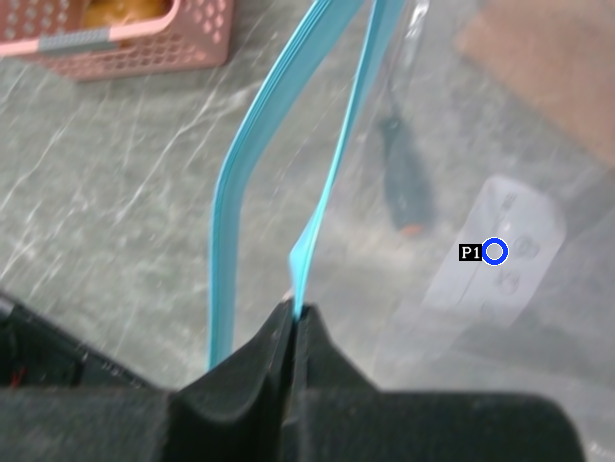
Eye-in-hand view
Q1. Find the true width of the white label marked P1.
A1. 0.060 m

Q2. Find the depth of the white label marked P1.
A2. 0.315 m

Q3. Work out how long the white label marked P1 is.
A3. 0.096 m

